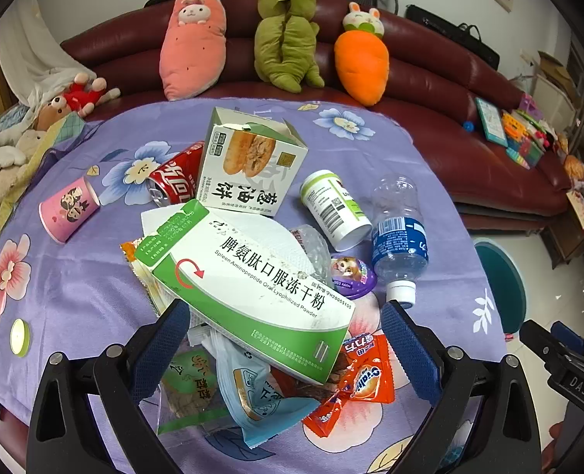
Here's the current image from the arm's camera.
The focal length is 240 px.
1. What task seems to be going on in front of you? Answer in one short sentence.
You seem to be picking up or sorting packages and wrappers piled on a cloth-covered table.
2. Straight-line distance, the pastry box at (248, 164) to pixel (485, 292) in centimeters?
36.0 cm
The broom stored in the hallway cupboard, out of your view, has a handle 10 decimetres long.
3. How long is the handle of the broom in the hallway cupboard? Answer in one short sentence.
The broom's handle is 10 decimetres long.
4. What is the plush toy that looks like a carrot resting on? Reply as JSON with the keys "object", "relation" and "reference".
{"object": "carrot plush toy", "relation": "on", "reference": "sofa"}
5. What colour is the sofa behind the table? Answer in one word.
Brown
